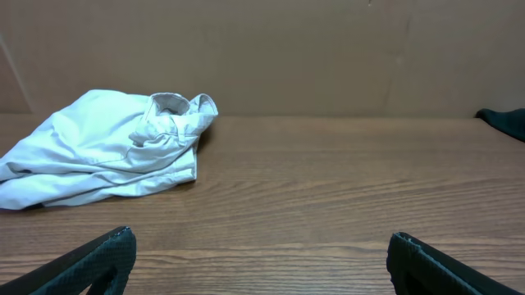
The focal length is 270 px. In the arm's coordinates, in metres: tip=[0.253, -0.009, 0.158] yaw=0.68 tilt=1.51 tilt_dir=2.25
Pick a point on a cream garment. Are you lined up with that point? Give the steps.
Cream garment: at (110, 147)
Where the gripper would land, going straight down: below the image
Offset right in the image ≈ -0.211 m
Offset up in the image ≈ 0.265 m
Image right, in the arm's axes = (cos(yaw), sin(yaw)) = (cos(0.68), sin(0.68)) = (0.778, 0.629)
Image up, in the arm's axes = (-sin(yaw), cos(yaw)) = (-0.629, 0.778)
Move = offset right × image right + offset up × image up = -0.211 × (0.778, 0.629) + 0.265 × (-0.629, 0.778) = (-0.331, 0.073) m
Target = tip + move = (0.253, -0.009) + (-0.331, 0.073) = (-0.078, 0.064) m
Length of the move = √((-0.331)² + 0.073²) = 0.339 m
Lined up (within 0.02 m)? 0.339 ≥ 0.02, so no
